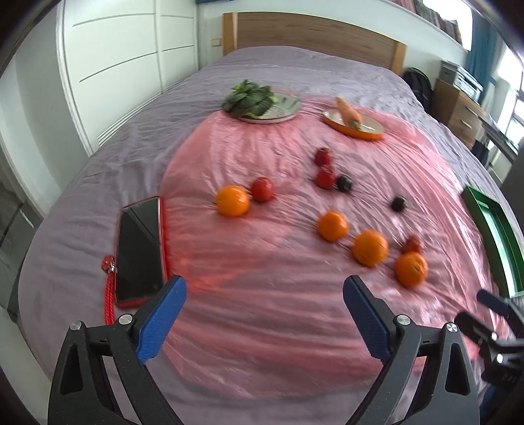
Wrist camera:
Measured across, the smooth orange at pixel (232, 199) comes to 4.2 cm.
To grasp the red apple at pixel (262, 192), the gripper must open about 3.0 cm.
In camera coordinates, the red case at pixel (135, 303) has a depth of 17.6 cm.
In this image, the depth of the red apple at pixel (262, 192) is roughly 25.6 cm.
